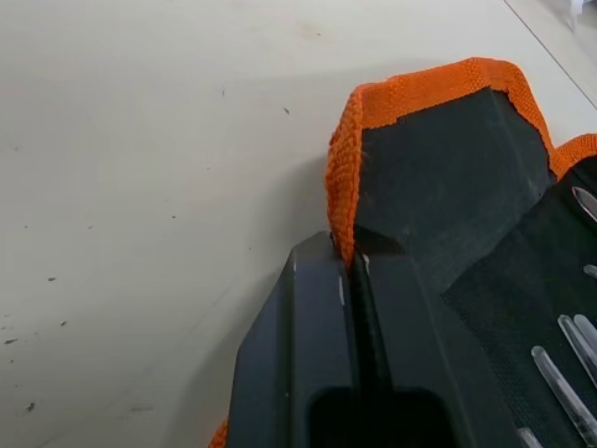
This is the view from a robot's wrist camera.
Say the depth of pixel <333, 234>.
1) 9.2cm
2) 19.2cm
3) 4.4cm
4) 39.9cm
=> 1
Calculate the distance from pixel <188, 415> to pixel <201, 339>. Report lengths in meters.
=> 0.013m
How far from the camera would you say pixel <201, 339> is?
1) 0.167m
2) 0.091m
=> 2
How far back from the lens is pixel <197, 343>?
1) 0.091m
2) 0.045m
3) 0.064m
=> 1
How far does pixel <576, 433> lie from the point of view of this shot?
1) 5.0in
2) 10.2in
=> 1
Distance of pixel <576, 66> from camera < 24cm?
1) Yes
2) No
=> 2
